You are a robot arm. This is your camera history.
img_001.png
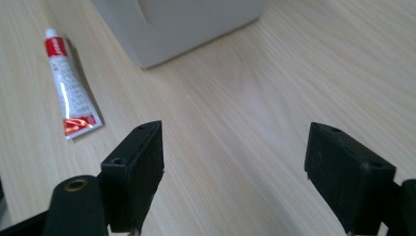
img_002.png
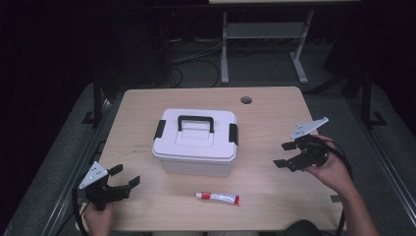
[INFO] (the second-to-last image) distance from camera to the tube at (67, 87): 231 mm
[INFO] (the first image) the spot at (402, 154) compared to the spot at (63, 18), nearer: The spot at (402, 154)
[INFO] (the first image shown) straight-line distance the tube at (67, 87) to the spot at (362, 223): 256 mm
